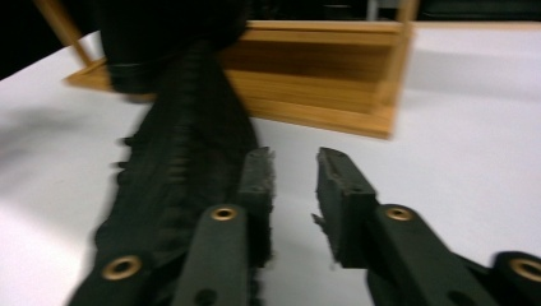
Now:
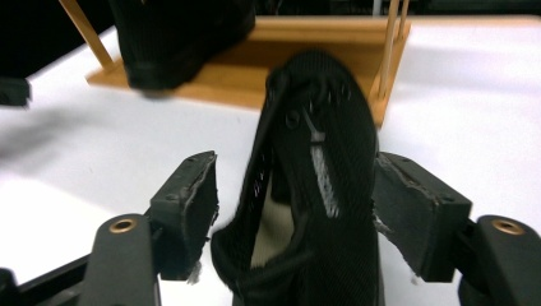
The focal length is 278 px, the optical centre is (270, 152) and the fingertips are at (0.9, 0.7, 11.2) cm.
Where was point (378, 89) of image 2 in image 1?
[381, 96]
